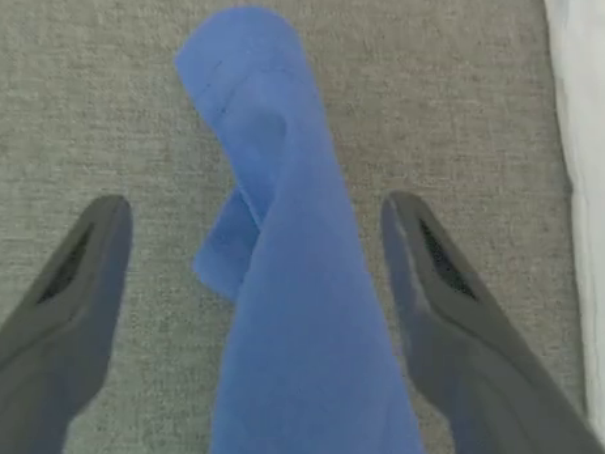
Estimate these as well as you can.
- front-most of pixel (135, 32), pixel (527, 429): pixel (527, 429)
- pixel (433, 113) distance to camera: 18.1 cm
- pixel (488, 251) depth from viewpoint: 17.7 cm
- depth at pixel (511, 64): 18.9 cm
